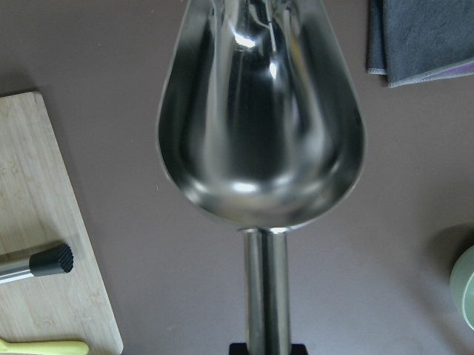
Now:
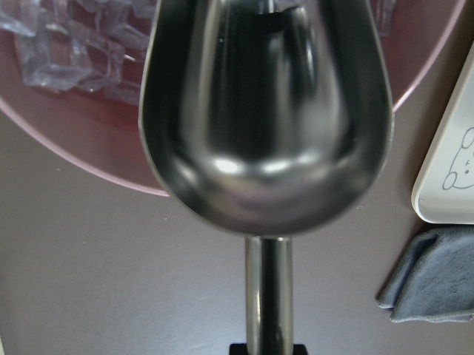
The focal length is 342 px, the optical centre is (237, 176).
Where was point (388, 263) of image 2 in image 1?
[360, 26]
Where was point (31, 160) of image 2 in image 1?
out of view
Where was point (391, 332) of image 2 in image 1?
[402, 110]
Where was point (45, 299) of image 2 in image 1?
[83, 105]
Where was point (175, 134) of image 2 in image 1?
moved
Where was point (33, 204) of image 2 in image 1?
[58, 16]
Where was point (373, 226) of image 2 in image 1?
out of view
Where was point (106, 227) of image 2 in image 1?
[111, 27]
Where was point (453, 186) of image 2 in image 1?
out of view
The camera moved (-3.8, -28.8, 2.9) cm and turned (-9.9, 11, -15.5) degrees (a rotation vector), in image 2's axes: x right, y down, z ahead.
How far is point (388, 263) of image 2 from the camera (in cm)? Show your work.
Match in image 1: (360, 26)
Lens distortion: small
Corrected for the turn = (360, 26) rotated by (9.9, -11, 15.5) degrees = (341, -6)
Disparity in y = -6 - 263 = -269 px
Pixels from centre = -6 - 176 = -182 px
Depth = (focal length * move down - pixels from centre * move ahead) / disparity = (342 * (-28.8) - (-182) * 2.9) / (-269) = (-9849.6 - (-527.8)) / (-269) = -9321.8 / (-269) = 34.7 cm
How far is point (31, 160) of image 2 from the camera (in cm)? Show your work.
Match in image 1: out of view, so can't triangulate
Depth by eye ≈ 23.1 cm
